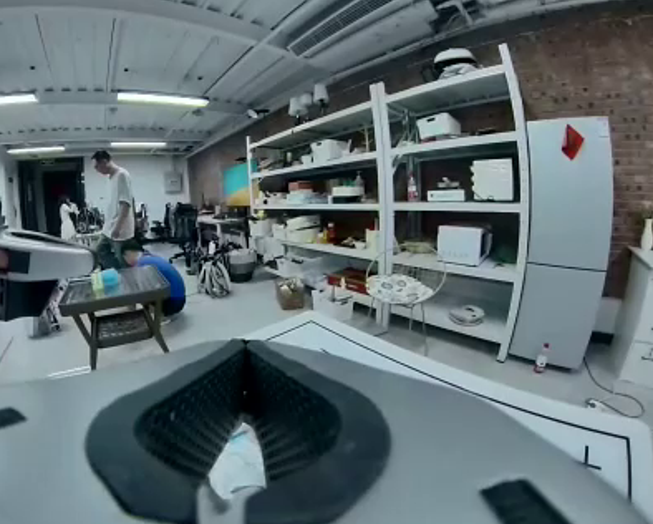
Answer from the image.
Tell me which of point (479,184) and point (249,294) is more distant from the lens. point (249,294)
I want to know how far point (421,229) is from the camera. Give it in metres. 2.48
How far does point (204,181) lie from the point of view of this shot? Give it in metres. 5.54
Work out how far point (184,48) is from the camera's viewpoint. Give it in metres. 1.79
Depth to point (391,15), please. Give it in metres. 1.52
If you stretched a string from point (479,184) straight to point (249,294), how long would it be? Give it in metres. 2.46
